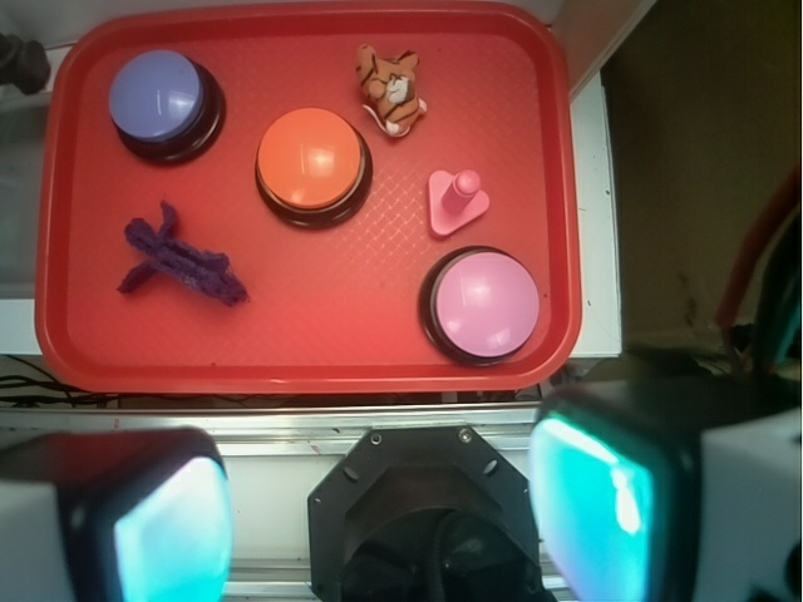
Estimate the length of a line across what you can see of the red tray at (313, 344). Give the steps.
Physical size ≈ 39.9 cm
Edge pixels: (42, 202), (575, 193)
Size in pixels = √((575 - 42)² + (202 - 193)²) = 533 px
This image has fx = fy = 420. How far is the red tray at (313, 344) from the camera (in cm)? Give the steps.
Depth = focal length · physical size / size in pixels = 420 · 39.9 / 533 = 31.4 cm
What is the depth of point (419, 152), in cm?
31.4
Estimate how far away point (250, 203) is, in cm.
30.8
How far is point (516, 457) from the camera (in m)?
0.286
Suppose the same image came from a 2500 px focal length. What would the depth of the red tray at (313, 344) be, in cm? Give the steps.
Depth = focal length · physical size / size in pixels = 2500 · 39.9 / 533 = 187.1 cm
